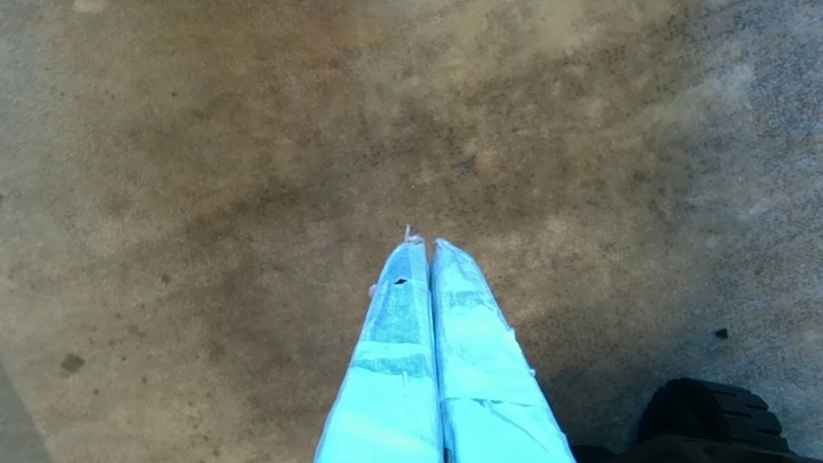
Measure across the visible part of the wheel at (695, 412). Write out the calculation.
Real size ≈ 11.7 cm
Edges: (646, 409), (776, 418)
Size in the image = √((776 - 646)² + (418 - 409)²) = 130 px
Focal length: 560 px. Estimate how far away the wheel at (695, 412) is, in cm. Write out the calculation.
Depth = focal length × real size / size in the image = 560 × 11.7 / 130 = 50.4 cm
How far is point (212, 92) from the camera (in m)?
0.499
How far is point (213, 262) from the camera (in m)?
0.536
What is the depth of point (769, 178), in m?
0.518
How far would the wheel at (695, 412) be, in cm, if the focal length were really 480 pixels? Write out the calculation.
Depth = focal length × real size / size in the image = 480 × 11.7 / 130 = 43.2 cm
